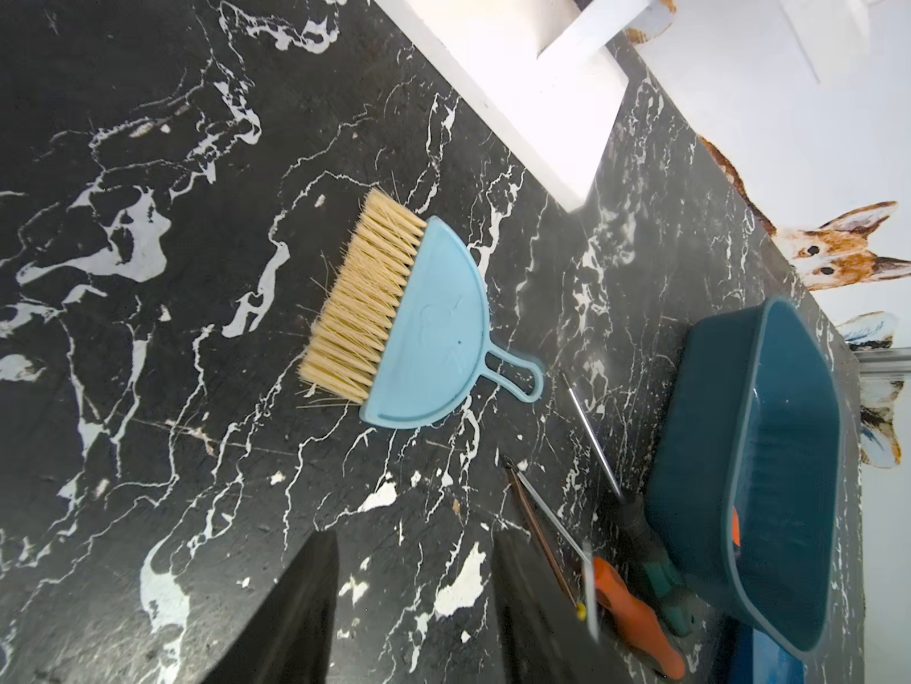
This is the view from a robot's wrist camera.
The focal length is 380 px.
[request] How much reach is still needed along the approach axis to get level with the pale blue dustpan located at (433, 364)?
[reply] 13.1 cm more.
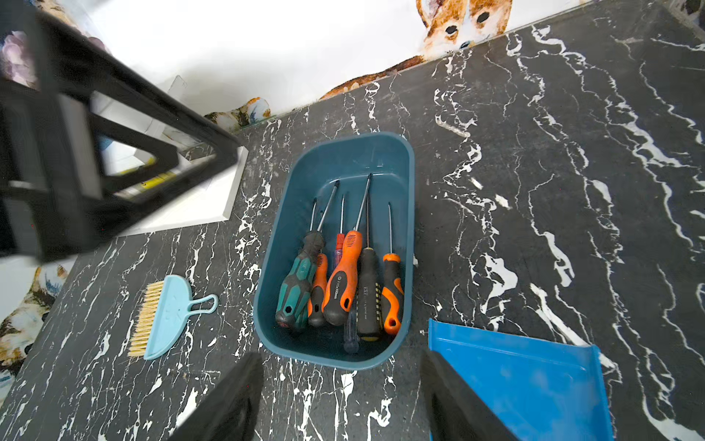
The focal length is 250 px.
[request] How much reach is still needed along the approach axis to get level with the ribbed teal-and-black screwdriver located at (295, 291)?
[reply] 15.3 cm more.
